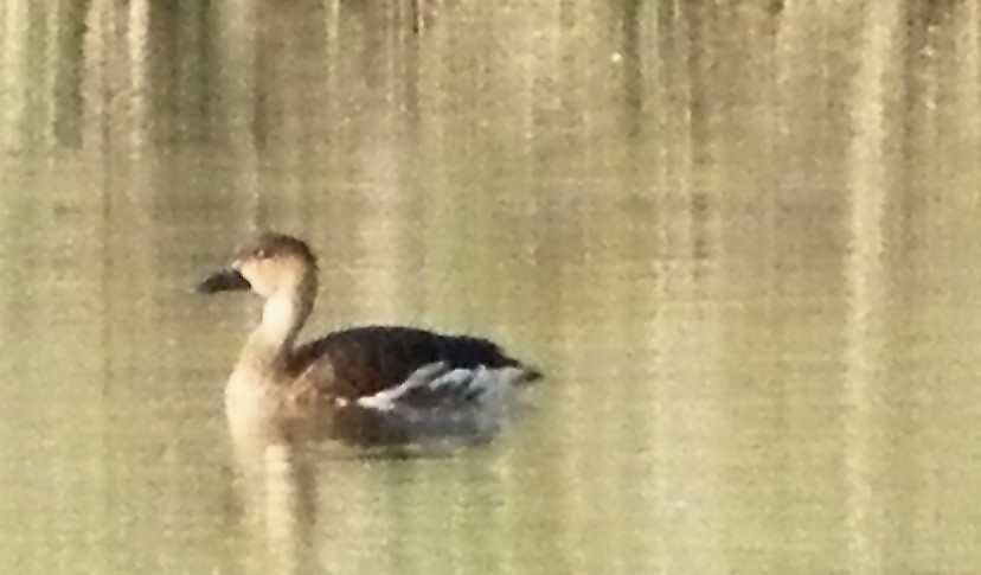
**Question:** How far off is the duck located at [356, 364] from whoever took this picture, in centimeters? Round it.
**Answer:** 184 cm

